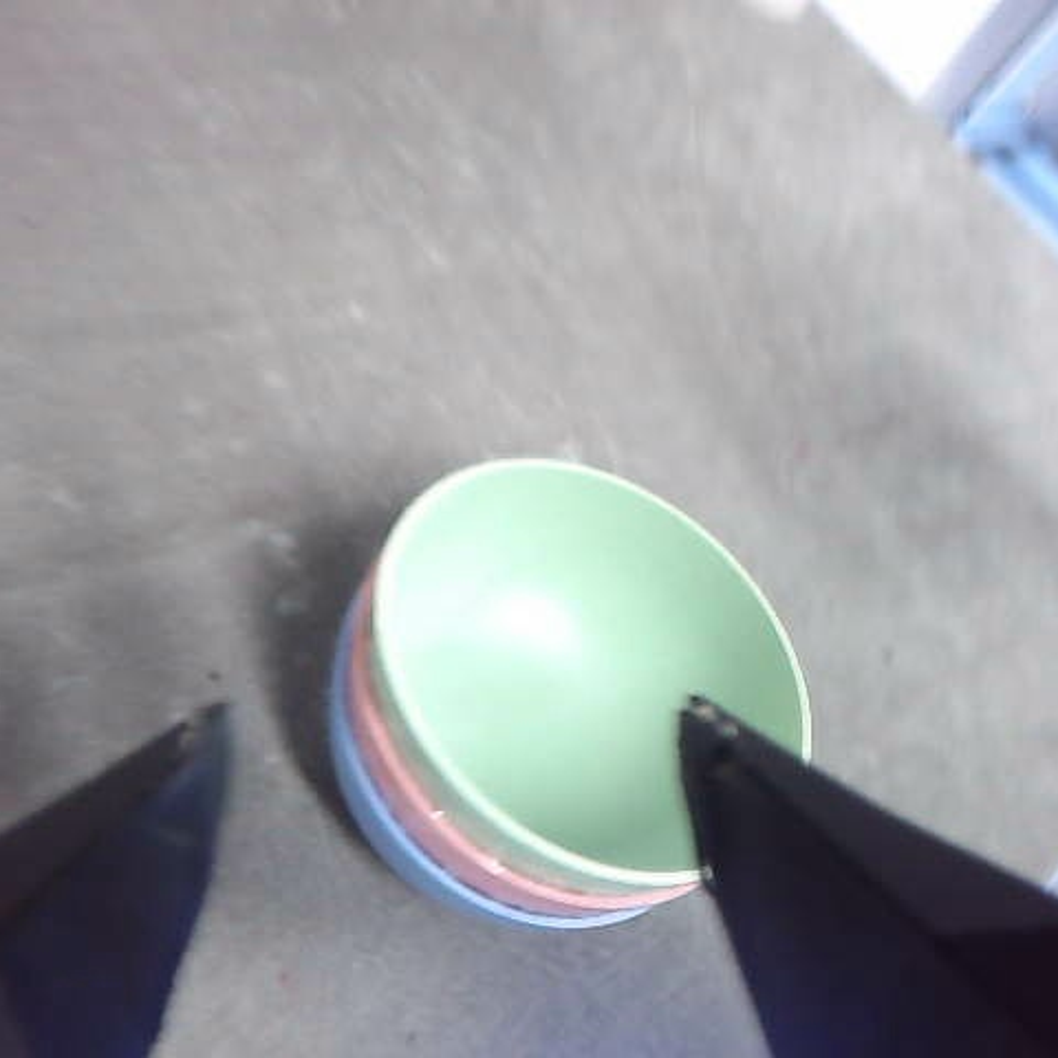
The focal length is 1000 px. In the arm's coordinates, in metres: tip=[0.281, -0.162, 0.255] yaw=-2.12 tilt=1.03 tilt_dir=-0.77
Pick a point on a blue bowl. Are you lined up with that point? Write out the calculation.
Blue bowl: pixel (380, 827)
Going straight down, the gripper lands at: (200, 1052)
Error right in the image: about 0.038 m
Error up in the image: about 0.055 m
Image right, in the arm's axes = (cos(yaw), sin(yaw)) = (cos(-2.12), sin(-2.12)) = (-0.522, -0.853)
Image up, in the arm's axes = (-sin(yaw), cos(yaw)) = (0.853, -0.522)
Move = error right * image right + error up * image up = 0.038 * (-0.522, -0.853) + 0.055 * (0.853, -0.522) = (0.027, -0.061) m
New position = tip + move = (0.281, -0.162) + (0.027, -0.061) = (0.308, -0.223) m
Distance to move = sqrt(0.027^2 + (-0.061)^2) = 0.067 m
Lined up (within 0.02 m)? 0.067 >= 0.02, so no
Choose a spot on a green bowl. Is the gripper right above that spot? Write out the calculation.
Green bowl: pixel (556, 607)
Going straight down, the gripper lands at: (200, 1052)
Error right in the image: about 0.112 m
Error up in the image: about 0.159 m
Image right, in the arm's axes = (cos(yaw), sin(yaw)) = (cos(-2.12), sin(-2.12)) = (-0.522, -0.853)
Image up, in the arm's axes = (-sin(yaw), cos(yaw)) = (0.853, -0.522)
Move = error right * image right + error up * image up = 0.112 * (-0.522, -0.853) + 0.159 * (0.853, -0.522) = (0.077, -0.179) m
New position = tip + move = (0.281, -0.162) + (0.077, -0.179) = (0.358, -0.341) m
Distance to move = sqrt(0.077^2 + (-0.179)^2) = 0.195 m
Lined up (within 0.02 m)? 0.195 >= 0.02, so no
